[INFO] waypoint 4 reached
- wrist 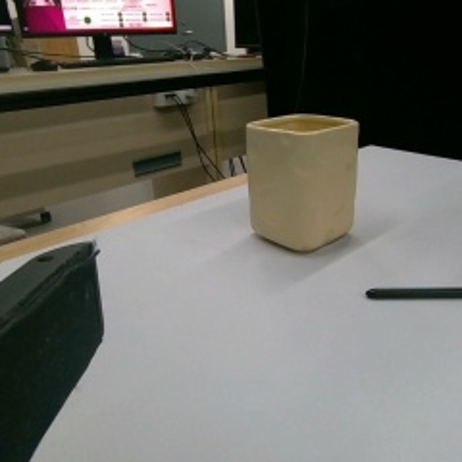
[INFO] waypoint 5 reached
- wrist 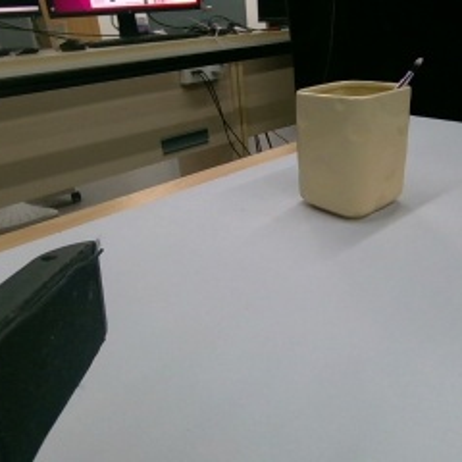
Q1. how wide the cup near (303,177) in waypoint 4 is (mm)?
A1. 96mm

